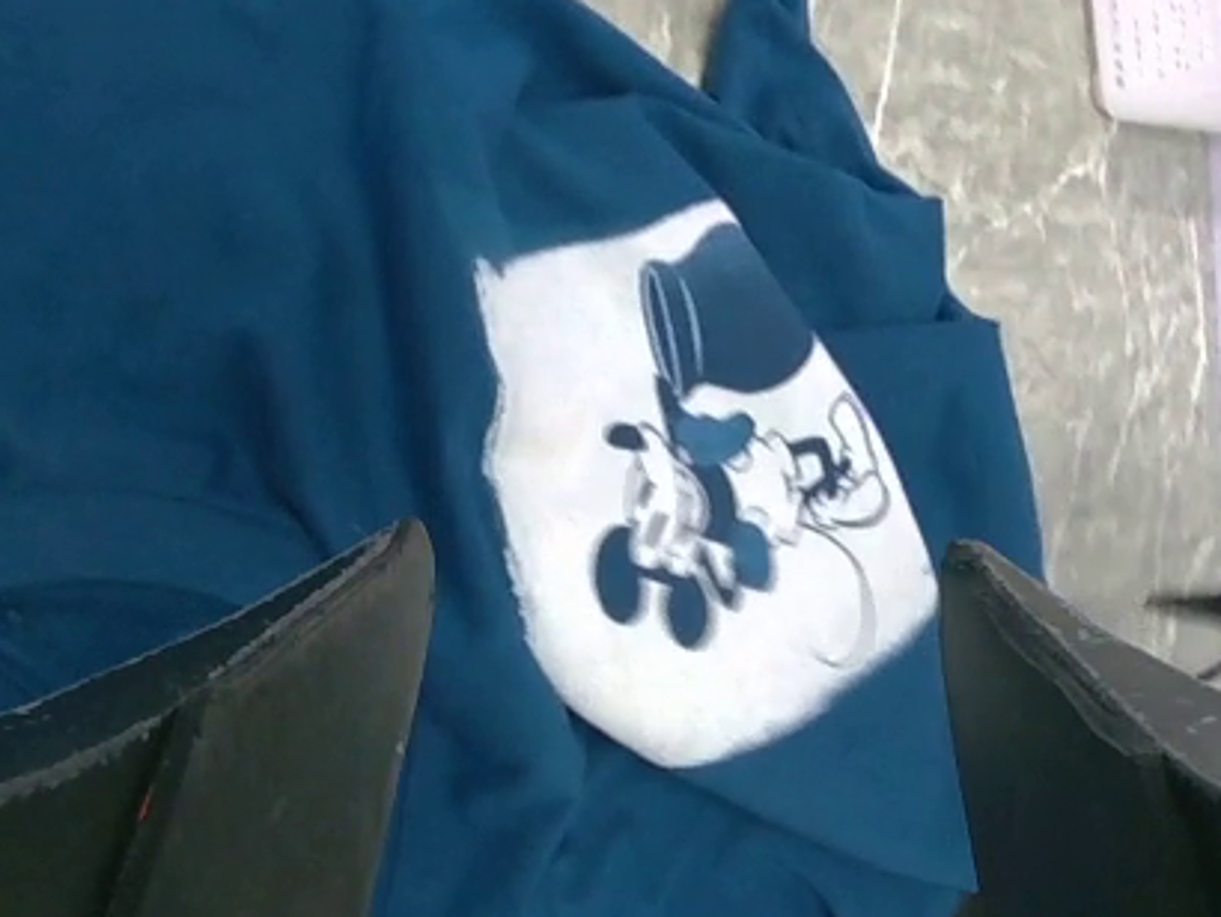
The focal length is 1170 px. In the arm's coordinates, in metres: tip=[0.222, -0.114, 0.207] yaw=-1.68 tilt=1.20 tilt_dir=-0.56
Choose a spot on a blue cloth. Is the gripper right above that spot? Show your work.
Blue cloth: pixel (233, 221)
Where the gripper would land: (119, 549)
Error right in the image ≈ 0.023 m
Error up in the image ≈ 0.085 m
Image right, in the arm's axes = (cos(yaw), sin(yaw)) = (cos(-1.68), sin(-1.68)) = (-0.109, -0.994)
Image up, in the arm's axes = (-sin(yaw), cos(yaw)) = (0.994, -0.109)
Move = error right * image right + error up * image up = 0.023 * (-0.109, -0.994) + 0.085 * (0.994, -0.109) = (0.082, -0.032) m
Goal = tip + move = (0.222, -0.114) + (0.082, -0.032) = (0.304, -0.146) m
Distance to move = sqrt(0.082^2 + (-0.032)^2) = 0.088 m
Lined up (within 0.02 m)? 0.088 >= 0.02, so no
